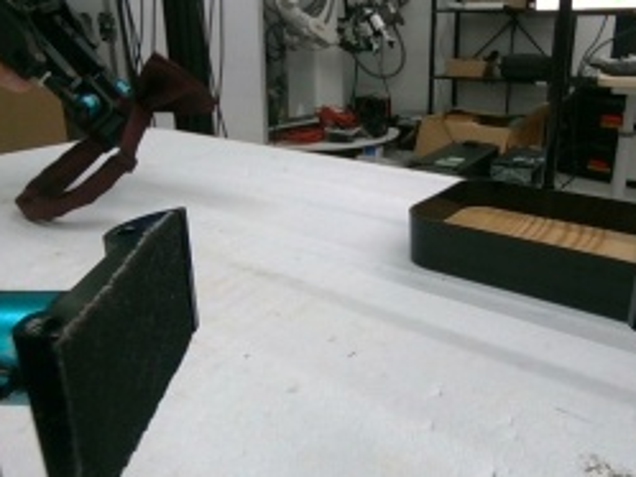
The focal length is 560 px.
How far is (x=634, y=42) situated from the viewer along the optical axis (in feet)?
5.21

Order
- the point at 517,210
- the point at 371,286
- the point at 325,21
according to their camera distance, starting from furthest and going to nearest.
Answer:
the point at 325,21 > the point at 517,210 > the point at 371,286

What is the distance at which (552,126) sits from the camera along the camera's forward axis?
0.34 meters

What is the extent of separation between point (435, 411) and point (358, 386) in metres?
0.03

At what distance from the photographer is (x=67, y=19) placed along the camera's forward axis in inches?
16.59

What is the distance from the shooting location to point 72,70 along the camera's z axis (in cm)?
41.6

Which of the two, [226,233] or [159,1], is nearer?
[226,233]

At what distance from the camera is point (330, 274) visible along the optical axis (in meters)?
0.31

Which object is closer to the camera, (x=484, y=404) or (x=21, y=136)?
(x=484, y=404)

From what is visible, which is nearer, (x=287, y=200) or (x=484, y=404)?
(x=484, y=404)

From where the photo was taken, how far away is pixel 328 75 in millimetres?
3146

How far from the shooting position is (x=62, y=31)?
413mm

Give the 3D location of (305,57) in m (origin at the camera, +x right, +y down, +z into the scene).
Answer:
(-0.067, -1.003, 3.040)

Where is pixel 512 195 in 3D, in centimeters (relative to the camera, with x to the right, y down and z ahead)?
(13.2, -2.9, 36.8)

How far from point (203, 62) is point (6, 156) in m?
0.91

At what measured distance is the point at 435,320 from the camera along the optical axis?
26.2cm

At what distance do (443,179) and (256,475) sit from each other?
353 millimetres

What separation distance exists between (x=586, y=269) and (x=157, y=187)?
354 mm

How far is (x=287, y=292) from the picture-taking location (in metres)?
0.29

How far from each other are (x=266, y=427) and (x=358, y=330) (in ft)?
0.24

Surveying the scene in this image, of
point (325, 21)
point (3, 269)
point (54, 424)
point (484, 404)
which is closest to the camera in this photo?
point (54, 424)

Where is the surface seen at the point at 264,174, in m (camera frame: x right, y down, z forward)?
(-0.049, -0.059, 0.518)

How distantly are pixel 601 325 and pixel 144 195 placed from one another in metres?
0.35
